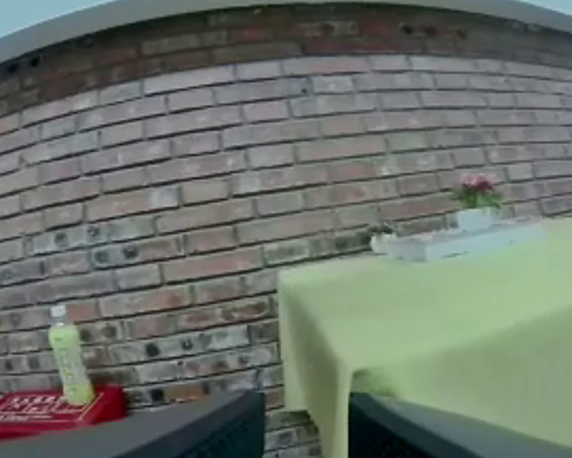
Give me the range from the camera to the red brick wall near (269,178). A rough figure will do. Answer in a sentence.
The camera depth at the red brick wall near (269,178) is 762 millimeters.
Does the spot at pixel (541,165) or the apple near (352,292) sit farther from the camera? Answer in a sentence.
I can't see the apple here.
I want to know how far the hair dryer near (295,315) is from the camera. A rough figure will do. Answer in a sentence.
I can't see the hair dryer here.
